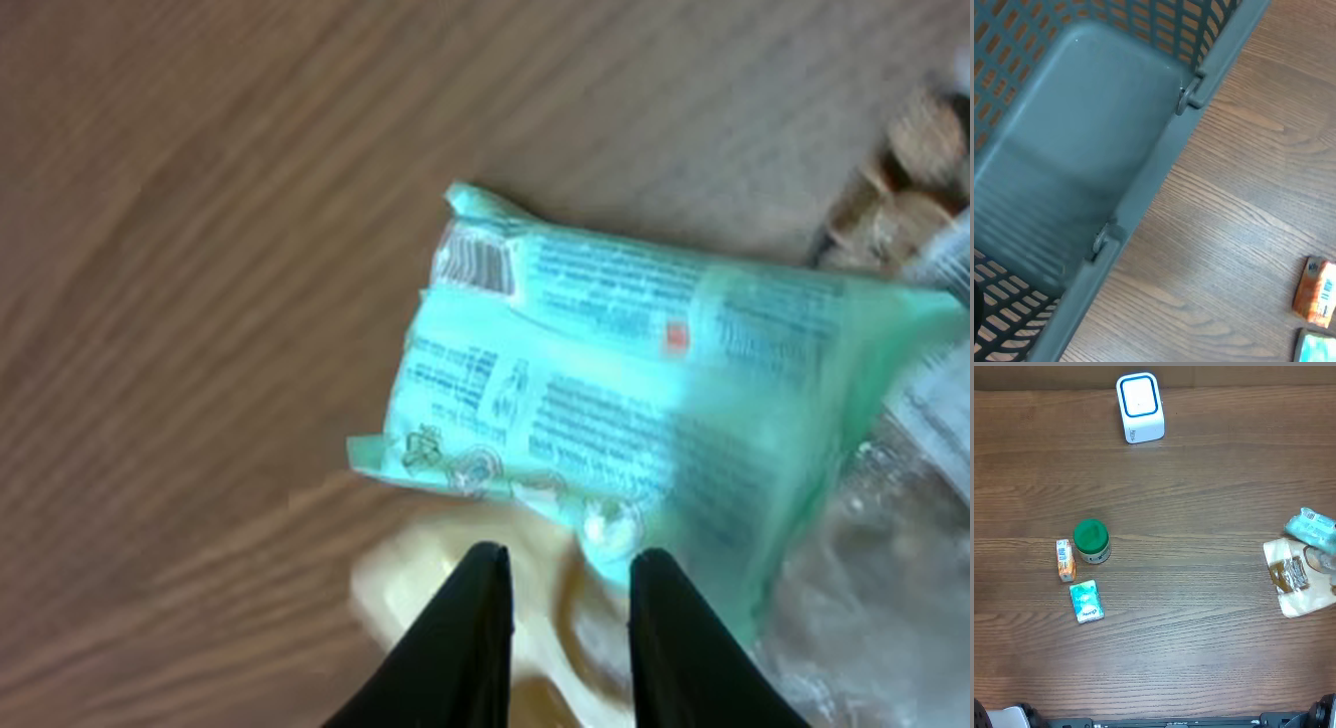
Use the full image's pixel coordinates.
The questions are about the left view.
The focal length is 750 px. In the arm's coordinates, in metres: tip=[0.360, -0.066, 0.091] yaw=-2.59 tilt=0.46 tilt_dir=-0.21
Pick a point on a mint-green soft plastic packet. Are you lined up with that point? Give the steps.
Mint-green soft plastic packet: pixel (631, 396)
Where the gripper would land: (691, 436)
Error right in the picture: about -0.013 m
Error up in the picture: about 0.008 m
Picture right, in the arm's axes = (cos(yaw), sin(yaw)) = (cos(-2.59), sin(-2.59)) = (-0.852, -0.524)
Picture up, in the arm's axes = (-sin(yaw), cos(yaw)) = (0.524, -0.852)
Move = error right * picture right + error up * picture up = -0.013 * (-0.852, -0.524) + 0.008 * (0.524, -0.852) = (0.015, 0.000) m
New position = tip + move = (0.360, -0.066) + (0.015, 0.000) = (0.375, -0.066) m
Length of the move = sqrt(0.015^2 + 0.000^2) = 0.015 m
Lined up (within 0.02 m)? 0.015 < 0.02, so yes
